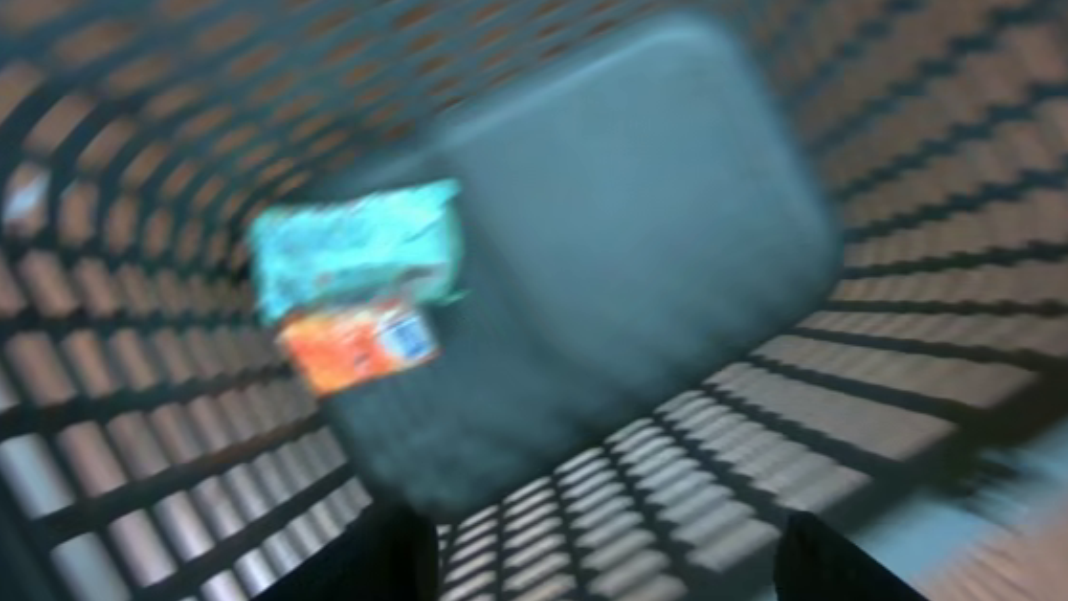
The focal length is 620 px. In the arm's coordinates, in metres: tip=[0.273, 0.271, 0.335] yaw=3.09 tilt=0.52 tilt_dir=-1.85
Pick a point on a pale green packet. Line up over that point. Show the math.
Pale green packet: pixel (366, 249)
Spot straight below the gripper: (537, 396)
Offset right in the picture: about -0.105 m
Offset up in the picture: about 0.088 m
Picture right, in the arm's axes = (cos(yaw), sin(yaw)) = (cos(3.09), sin(3.09)) = (-0.999, 0.052)
Picture up, in the arm's axes = (-sin(yaw), cos(yaw)) = (-0.052, -0.999)
Move = offset right * picture right + offset up * picture up = -0.105 * (-0.999, 0.052) + 0.088 * (-0.052, -0.999) = (0.100, -0.093) m
Target = tip + move = (0.273, 0.271) + (0.100, -0.093) = (0.373, 0.178) m
Length of the move = sqrt(0.100^2 + (-0.093)^2) = 0.137 m
Lined up before the move (within 0.02 m)? 0.137 >= 0.02, so no
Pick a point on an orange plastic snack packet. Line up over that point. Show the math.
Orange plastic snack packet: pixel (351, 345)
Spot straight below the gripper: (537, 396)
Offset right in the picture: about -0.108 m
Offset up in the picture: about 0.030 m
Picture right, in the arm's axes = (cos(yaw), sin(yaw)) = (cos(3.09), sin(3.09)) = (-0.999, 0.052)
Picture up, in the arm's axes = (-sin(yaw), cos(yaw)) = (-0.052, -0.999)
Move = offset right * picture right + offset up * picture up = -0.108 * (-0.999, 0.052) + 0.030 * (-0.052, -0.999) = (0.106, -0.036) m
Target = tip + move = (0.273, 0.271) + (0.106, -0.036) = (0.379, 0.235) m
Length of the move = sqrt(0.106^2 + (-0.036)^2) = 0.112 m
Lined up before the move (within 0.02 m)? 0.112 >= 0.02, so no
